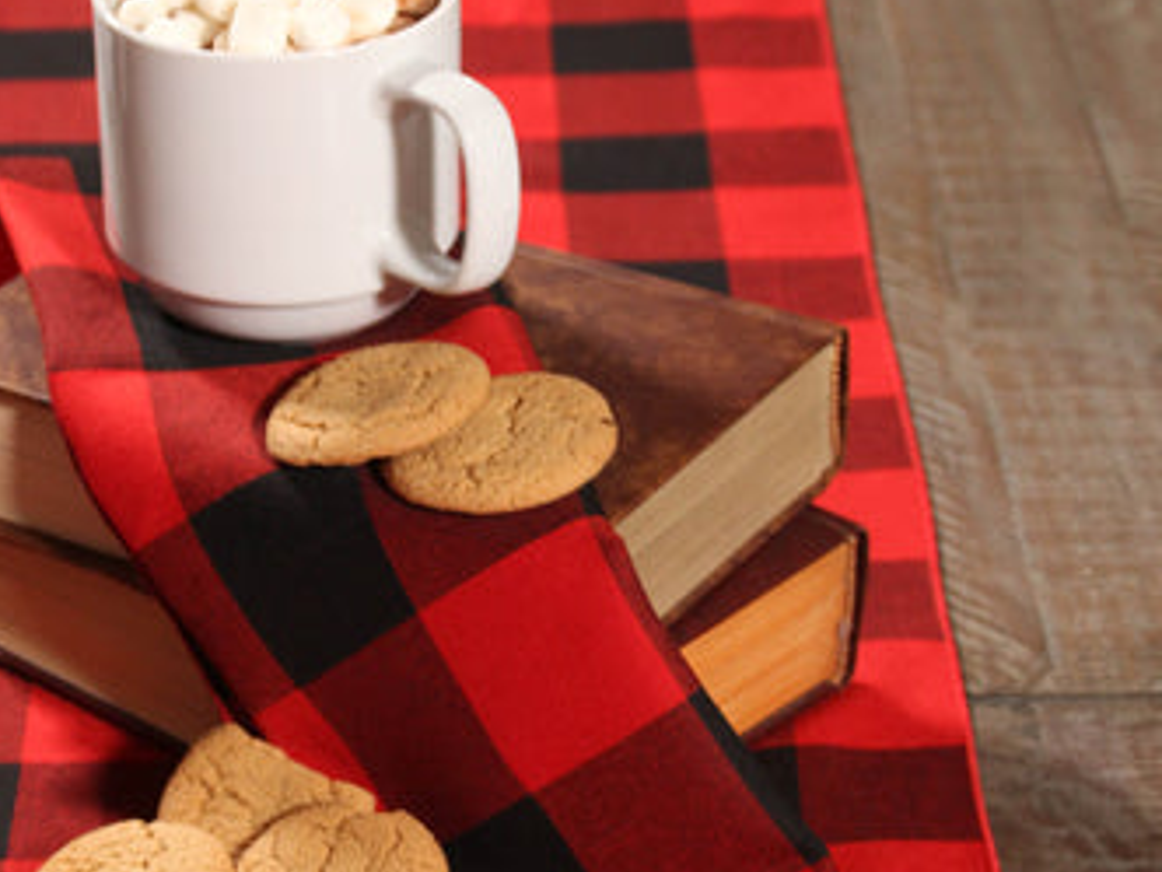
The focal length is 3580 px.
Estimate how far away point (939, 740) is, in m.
0.944
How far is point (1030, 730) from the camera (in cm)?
95.6
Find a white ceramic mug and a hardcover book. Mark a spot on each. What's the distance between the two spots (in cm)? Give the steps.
White ceramic mug: at (302, 159), depth ~ 85.7 cm
Hardcover book: at (579, 316), depth ~ 92.3 cm
Difference in the image plane ~ 7.7 cm
Depth difference = 92.3 - 85.7 = 6.6 cm
Total distance = sqrt(difference in the image plane**2 + depth difference**2) = sqrt(7.7**2 + 6.6**2) = 10.1 cm
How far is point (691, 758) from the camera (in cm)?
84.3
